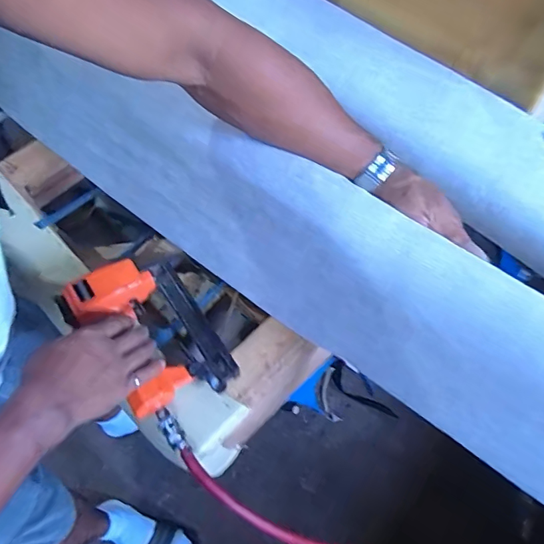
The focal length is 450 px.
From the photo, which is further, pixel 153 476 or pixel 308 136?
pixel 153 476

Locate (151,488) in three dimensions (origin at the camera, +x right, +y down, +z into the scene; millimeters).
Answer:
(-298, 535, 1123)

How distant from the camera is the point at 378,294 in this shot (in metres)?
0.437

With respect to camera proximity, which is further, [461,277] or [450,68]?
[450,68]

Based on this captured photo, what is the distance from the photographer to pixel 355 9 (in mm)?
790

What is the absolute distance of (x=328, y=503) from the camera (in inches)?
44.21

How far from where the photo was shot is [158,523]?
3.450ft

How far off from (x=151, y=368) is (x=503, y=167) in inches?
20.73

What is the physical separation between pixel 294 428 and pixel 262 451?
11.6cm

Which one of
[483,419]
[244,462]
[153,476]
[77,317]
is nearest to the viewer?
[483,419]

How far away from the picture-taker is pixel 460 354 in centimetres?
41.4

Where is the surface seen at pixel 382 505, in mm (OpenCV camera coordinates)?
(281, 593, 1152)

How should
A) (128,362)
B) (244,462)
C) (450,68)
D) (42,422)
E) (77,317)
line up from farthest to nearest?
1. (244,462)
2. (450,68)
3. (77,317)
4. (128,362)
5. (42,422)

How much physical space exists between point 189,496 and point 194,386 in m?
0.702

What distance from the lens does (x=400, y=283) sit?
0.422 meters

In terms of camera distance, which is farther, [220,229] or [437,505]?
[437,505]

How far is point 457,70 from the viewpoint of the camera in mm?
717

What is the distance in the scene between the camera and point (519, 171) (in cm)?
60.9

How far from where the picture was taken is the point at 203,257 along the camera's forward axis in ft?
1.972

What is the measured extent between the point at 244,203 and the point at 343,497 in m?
0.933

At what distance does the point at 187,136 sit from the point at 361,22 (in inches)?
18.80

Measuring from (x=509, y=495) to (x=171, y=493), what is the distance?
32.68 inches

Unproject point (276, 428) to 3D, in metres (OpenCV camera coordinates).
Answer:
(0.012, 0.383, 1.112)
